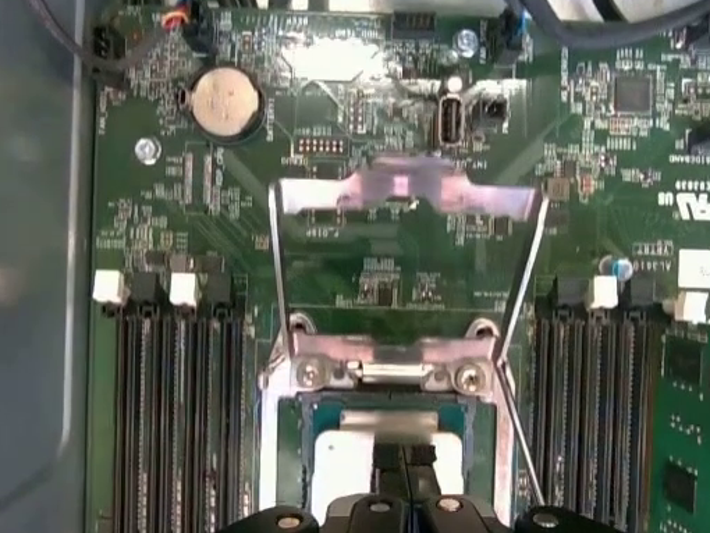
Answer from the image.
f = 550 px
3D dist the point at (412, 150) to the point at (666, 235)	8.2 cm
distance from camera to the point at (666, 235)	16.5 cm
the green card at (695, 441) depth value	14.4 cm
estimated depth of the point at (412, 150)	16.6 cm
